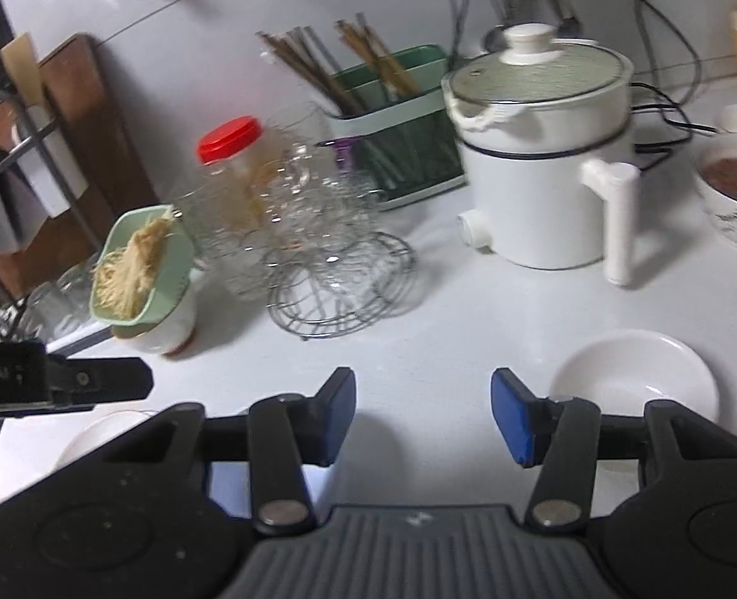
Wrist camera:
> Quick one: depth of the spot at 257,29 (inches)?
20.7
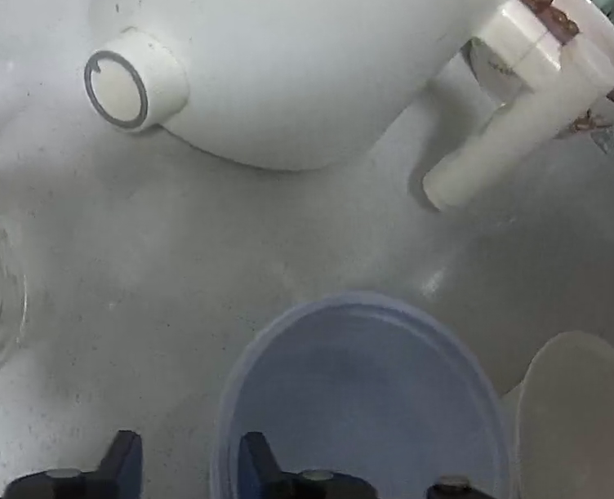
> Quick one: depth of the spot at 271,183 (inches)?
11.0
